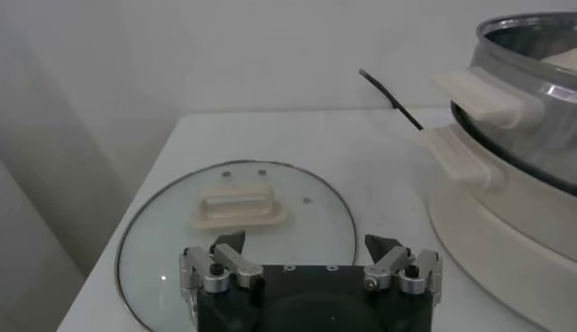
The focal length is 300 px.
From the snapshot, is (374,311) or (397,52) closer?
(374,311)

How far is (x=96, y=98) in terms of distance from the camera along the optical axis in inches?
22.96

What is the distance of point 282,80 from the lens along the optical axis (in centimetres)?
58.3

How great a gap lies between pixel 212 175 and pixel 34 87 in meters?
0.429

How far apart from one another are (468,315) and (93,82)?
0.690m

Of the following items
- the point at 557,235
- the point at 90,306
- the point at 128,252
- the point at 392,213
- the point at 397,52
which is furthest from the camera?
the point at 397,52

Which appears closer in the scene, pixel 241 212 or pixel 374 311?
pixel 374 311

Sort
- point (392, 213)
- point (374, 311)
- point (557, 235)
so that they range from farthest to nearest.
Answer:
point (392, 213), point (557, 235), point (374, 311)

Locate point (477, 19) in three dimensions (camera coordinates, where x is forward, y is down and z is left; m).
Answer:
(0.531, -0.267, -0.339)

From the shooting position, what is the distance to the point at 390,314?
0.129 meters

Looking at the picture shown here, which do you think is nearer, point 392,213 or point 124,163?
point 392,213

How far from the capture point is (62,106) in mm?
589

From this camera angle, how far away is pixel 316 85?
591 millimetres

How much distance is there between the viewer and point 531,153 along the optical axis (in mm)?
221

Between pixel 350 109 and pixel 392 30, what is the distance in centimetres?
16.6

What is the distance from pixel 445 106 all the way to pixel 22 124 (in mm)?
894

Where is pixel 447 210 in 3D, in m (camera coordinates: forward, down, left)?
(0.332, 0.049, -0.177)

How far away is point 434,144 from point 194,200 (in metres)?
0.299

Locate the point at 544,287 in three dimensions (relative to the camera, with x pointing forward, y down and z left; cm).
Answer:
(24.5, 10.0, -21.2)

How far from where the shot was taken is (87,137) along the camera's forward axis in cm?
62.9

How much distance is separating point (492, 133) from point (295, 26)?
1.283 feet

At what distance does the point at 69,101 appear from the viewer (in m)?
0.584

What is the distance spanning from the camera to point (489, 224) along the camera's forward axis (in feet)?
0.890
